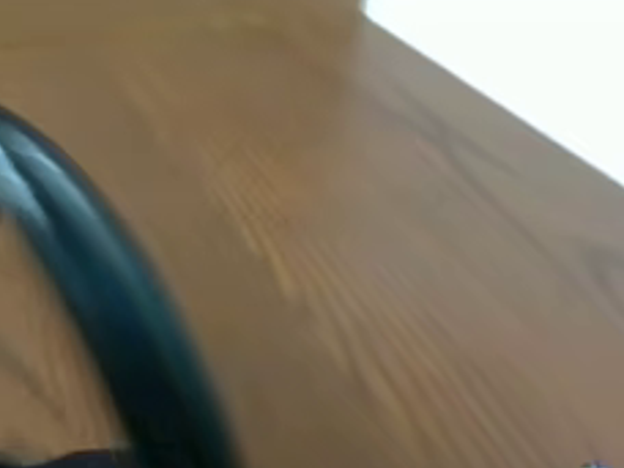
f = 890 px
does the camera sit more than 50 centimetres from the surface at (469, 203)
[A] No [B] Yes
B

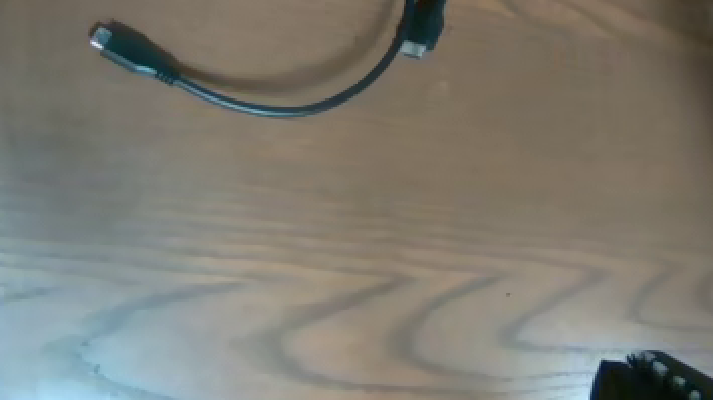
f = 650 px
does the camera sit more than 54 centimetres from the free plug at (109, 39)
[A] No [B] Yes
A

